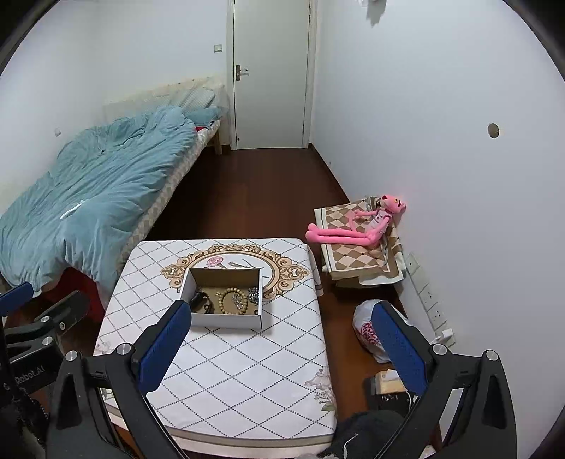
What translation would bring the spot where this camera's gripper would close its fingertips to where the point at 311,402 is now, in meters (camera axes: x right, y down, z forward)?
(0.058, 0.279, 0.206)

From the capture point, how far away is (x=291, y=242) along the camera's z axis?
2.174ft

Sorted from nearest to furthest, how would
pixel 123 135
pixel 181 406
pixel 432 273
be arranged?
pixel 181 406
pixel 432 273
pixel 123 135

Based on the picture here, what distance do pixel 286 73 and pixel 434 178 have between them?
2.033 meters

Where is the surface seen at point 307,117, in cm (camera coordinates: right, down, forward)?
(30.2, -142.1, 222.9)

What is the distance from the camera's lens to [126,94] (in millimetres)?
1631

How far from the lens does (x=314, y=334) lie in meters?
0.449

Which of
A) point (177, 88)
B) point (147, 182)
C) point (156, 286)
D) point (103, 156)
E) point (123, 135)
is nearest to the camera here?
point (156, 286)

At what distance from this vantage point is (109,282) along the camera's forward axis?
0.490m

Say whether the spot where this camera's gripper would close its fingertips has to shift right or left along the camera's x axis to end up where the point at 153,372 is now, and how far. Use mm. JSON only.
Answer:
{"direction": "left", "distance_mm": 52}

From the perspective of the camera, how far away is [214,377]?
0.366 metres

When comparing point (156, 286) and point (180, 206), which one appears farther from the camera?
point (180, 206)

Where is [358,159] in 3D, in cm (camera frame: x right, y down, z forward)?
(50.5, -52.4, 129.4)

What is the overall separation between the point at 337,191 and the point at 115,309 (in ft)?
5.612

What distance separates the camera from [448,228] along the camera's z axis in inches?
23.46

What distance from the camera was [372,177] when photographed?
1.144 metres

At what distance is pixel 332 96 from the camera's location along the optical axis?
155.8 cm

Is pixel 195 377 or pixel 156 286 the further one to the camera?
pixel 156 286

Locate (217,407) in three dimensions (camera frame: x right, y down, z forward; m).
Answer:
(-0.123, 0.327, 0.317)

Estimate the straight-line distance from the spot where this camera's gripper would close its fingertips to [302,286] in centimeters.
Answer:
42.6

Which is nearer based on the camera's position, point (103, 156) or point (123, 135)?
point (103, 156)

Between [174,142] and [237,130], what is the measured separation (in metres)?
1.416

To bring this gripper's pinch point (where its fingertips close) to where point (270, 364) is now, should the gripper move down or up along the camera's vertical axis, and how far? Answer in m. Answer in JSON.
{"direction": "down", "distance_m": 0.220}

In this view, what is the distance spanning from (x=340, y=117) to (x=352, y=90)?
0.298 metres

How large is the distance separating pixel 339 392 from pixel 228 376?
56.4cm

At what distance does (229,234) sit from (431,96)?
1.309 meters

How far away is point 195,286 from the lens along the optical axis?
51.8 centimetres
